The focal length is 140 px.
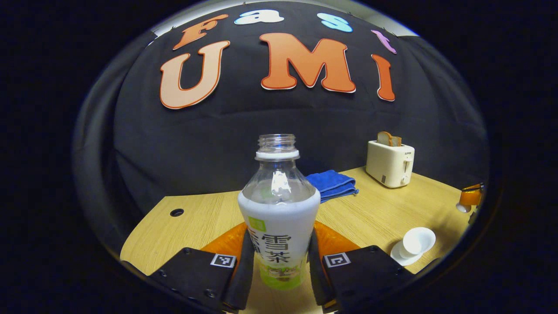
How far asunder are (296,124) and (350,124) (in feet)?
0.782

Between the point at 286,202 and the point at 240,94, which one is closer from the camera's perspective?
the point at 286,202

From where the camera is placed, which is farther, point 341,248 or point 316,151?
point 316,151

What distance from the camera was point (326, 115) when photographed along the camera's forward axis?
490mm

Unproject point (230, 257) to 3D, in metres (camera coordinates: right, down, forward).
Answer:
(-0.031, 0.071, 0.065)

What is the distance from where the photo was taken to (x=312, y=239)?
0.318ft

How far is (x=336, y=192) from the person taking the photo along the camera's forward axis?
36.6 centimetres

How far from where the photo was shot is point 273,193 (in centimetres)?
8.1

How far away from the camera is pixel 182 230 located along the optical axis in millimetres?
258

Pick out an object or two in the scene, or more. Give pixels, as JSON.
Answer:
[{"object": "teacup", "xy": [418, 240]}, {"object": "clear uncapped water bottle", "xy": [279, 218]}]

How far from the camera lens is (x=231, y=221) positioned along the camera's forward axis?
324 millimetres

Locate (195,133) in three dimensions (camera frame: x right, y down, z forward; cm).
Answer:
(-30.3, -10.8, 43.6)

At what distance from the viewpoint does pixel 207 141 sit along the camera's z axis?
0.456m

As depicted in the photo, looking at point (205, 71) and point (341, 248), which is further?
point (205, 71)

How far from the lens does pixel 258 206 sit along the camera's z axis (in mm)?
78

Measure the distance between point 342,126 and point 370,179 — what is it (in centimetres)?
26.4

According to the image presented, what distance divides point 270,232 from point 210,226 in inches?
12.17

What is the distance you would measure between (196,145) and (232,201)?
0.267 metres
